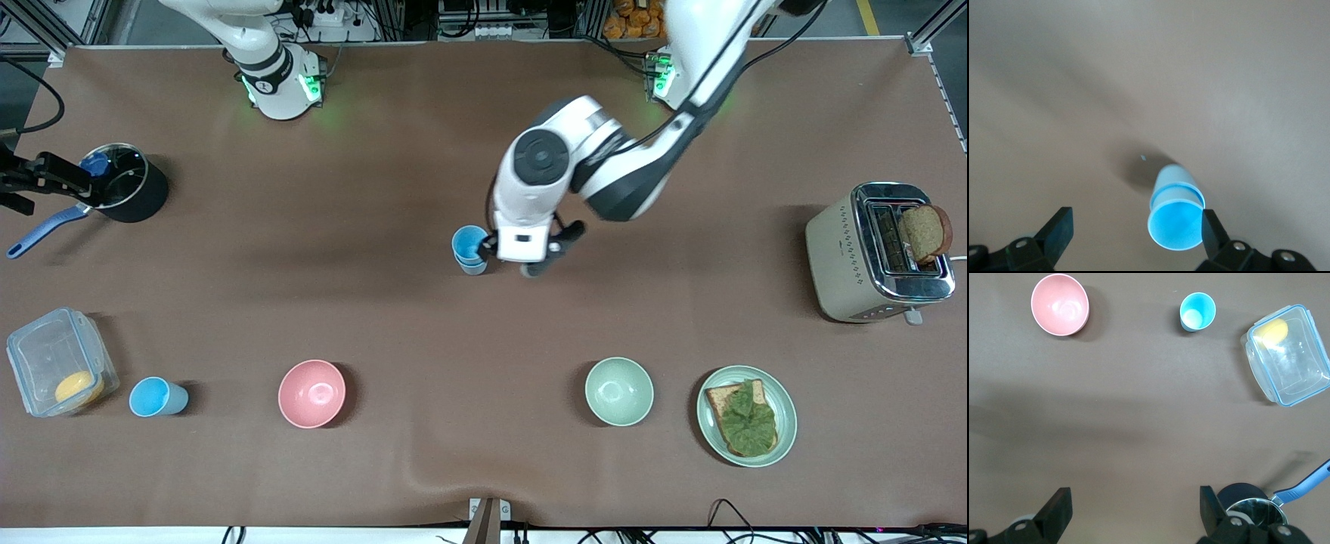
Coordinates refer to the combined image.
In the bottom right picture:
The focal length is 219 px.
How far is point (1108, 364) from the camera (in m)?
0.568
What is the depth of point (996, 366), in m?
0.576
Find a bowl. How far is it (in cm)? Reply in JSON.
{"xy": [1060, 304], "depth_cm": 53.5}
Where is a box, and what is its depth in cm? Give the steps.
Position in the image: (1289, 354)
Edges: (1270, 315), (1304, 399)
Size in the image = sqrt((1304 - 1270)^2 + (399 - 315)^2) = 91 px
Physical size ≈ 21.1 cm
Depth = focal length * physical size / size in the image = 219 * 21.1 / 91 = 50.8 cm
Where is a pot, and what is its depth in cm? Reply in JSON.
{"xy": [1251, 510], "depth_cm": 53.7}
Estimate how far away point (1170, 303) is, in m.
0.540
